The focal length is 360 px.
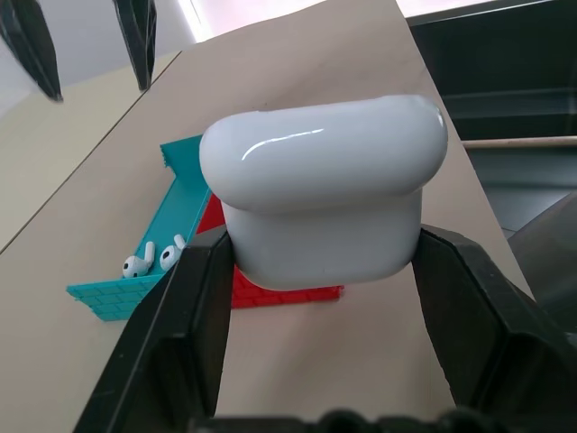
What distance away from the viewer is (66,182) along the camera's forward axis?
37.2 cm

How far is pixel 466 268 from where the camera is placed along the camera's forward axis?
2.76 inches

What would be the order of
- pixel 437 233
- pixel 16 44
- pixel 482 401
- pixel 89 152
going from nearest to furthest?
pixel 482 401 < pixel 437 233 < pixel 16 44 < pixel 89 152

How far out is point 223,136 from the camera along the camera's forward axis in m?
0.073

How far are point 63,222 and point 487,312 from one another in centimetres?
33.9

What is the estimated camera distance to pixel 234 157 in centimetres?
7.0

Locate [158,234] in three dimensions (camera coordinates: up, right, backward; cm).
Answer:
(-1.1, -9.1, -24.6)

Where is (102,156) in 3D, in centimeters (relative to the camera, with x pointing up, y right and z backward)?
(7.0, -20.9, -39.5)

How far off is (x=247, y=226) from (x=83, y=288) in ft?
0.478

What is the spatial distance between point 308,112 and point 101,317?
0.615 ft

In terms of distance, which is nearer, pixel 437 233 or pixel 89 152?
pixel 437 233

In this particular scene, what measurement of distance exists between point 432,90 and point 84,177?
34.8 centimetres

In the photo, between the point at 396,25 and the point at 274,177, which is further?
the point at 396,25

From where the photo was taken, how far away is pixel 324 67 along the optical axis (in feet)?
1.298

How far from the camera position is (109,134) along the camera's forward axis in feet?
1.438

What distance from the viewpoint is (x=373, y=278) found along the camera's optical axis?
94mm

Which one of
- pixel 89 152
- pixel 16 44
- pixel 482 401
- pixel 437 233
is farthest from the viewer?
pixel 89 152

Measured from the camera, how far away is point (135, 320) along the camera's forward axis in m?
0.064

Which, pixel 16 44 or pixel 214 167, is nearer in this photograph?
pixel 214 167

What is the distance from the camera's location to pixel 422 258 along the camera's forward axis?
0.298 ft

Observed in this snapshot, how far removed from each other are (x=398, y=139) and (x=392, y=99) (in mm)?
11

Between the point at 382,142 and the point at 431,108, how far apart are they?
0.55 inches

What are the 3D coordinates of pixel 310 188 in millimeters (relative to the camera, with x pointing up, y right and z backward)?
(6, 4, -72)
